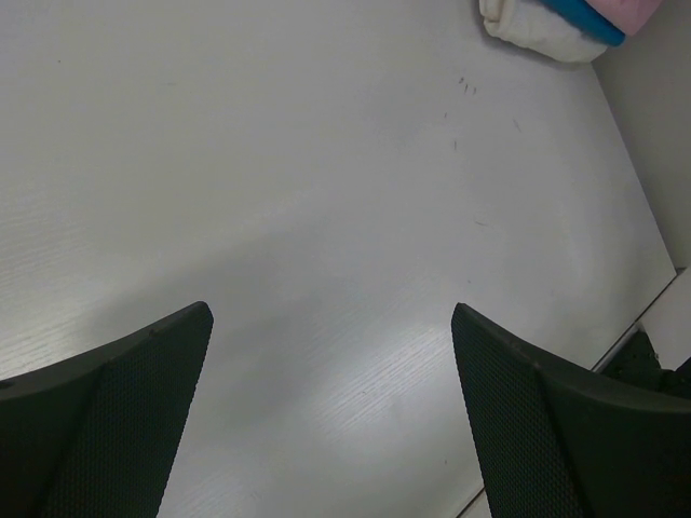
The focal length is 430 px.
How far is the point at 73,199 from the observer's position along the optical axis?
304 millimetres

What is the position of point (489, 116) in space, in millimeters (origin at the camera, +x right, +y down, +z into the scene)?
(181, -185, 530)

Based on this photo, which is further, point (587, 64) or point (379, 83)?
point (587, 64)

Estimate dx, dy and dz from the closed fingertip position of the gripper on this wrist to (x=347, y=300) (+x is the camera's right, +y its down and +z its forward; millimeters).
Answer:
(8, 18, 248)

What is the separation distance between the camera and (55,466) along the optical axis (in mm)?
71

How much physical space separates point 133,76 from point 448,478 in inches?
18.33

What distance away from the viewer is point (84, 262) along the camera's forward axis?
0.991 ft

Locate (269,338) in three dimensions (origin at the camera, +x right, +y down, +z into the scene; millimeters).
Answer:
(-64, 63, 358)

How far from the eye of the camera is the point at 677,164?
65.0 centimetres

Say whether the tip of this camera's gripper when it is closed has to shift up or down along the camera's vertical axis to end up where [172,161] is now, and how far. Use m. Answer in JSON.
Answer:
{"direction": "up", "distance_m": 0.099}

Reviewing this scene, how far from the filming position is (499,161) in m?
0.526

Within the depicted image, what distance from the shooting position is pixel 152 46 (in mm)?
346

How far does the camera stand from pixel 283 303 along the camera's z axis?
36.8cm

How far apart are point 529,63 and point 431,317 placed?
0.402 m

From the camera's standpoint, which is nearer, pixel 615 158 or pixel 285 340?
pixel 285 340

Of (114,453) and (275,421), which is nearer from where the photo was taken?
(114,453)

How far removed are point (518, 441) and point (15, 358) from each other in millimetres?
316

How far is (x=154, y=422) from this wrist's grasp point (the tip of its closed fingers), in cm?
6.5

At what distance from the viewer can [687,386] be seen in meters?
0.466

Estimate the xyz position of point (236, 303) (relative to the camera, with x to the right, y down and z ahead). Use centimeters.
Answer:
(-8.9, 3.4, 34.9)

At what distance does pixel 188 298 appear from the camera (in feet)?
1.089

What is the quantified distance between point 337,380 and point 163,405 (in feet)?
0.925

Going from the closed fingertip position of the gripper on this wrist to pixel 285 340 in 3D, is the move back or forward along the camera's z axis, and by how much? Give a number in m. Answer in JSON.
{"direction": "forward", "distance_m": 0.215}

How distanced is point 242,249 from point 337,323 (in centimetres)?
10.8

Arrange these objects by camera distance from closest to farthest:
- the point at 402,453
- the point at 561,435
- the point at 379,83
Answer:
the point at 561,435
the point at 402,453
the point at 379,83

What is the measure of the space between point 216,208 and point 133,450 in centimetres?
27.7

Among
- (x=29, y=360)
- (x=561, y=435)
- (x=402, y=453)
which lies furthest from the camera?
(x=402, y=453)
